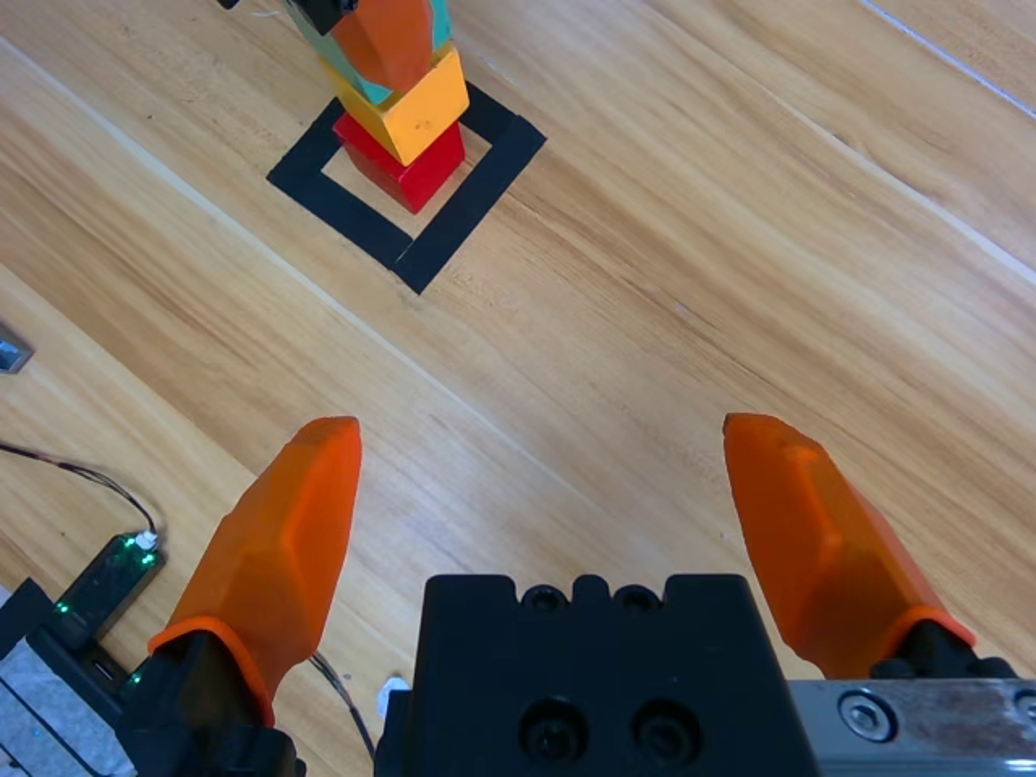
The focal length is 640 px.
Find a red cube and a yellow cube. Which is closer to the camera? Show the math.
Red cube: pixel (411, 185), depth ≈ 29.4 cm
Yellow cube: pixel (408, 122), depth ≈ 25.2 cm
Comparison: 25.2 < 29.4
Closer to the camera: yellow cube
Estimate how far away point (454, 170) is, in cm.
31.9
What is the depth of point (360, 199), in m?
0.320
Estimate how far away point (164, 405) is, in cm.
31.5
